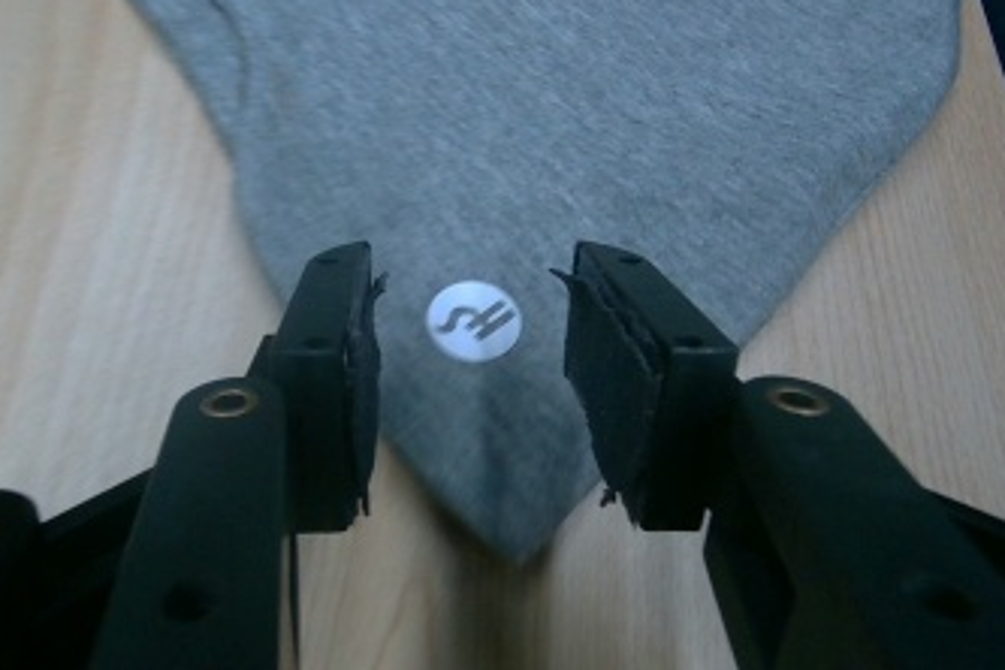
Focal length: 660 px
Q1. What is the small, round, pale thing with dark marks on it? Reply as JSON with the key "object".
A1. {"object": "sticker"}

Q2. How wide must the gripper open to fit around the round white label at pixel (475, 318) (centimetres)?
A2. 1.8

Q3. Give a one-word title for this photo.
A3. Gripper

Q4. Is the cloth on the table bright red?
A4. No, it's grey.

